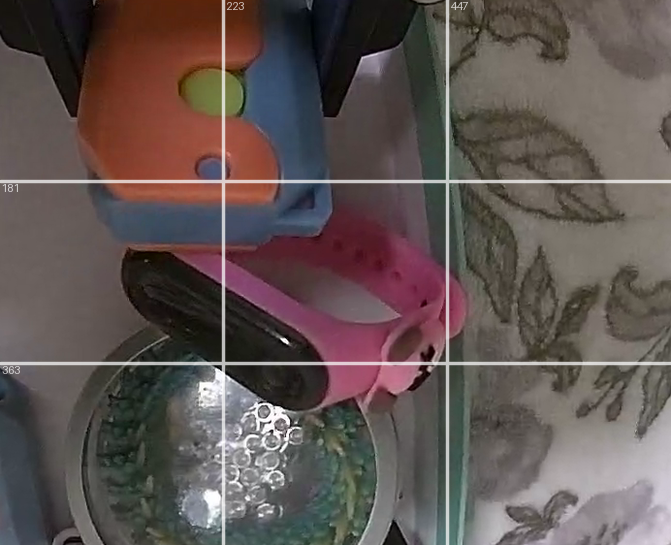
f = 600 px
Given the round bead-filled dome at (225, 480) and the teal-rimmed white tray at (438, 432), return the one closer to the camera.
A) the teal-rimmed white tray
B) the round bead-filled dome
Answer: B)
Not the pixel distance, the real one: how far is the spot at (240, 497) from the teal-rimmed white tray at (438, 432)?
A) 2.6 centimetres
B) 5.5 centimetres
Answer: B)
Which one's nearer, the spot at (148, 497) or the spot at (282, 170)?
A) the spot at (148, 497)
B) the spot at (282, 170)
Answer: B)
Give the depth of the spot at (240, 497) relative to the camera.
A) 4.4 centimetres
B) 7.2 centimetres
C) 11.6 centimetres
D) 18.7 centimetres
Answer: C)
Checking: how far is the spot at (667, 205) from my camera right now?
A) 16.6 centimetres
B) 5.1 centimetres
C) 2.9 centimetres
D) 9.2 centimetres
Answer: A)
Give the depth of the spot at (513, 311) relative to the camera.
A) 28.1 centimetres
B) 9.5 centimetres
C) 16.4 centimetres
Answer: C)
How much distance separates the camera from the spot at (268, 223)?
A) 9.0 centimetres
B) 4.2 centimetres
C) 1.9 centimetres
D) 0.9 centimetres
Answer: A)
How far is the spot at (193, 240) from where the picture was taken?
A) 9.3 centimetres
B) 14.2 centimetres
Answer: A)
